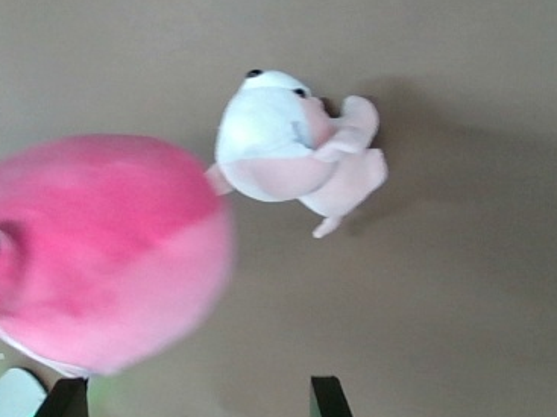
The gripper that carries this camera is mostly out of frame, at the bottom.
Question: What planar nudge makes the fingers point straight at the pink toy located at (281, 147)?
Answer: Right by 5.0 centimeters, up by 5.5 centimeters

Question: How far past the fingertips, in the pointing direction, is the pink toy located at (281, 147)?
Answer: Around 31.6 centimeters

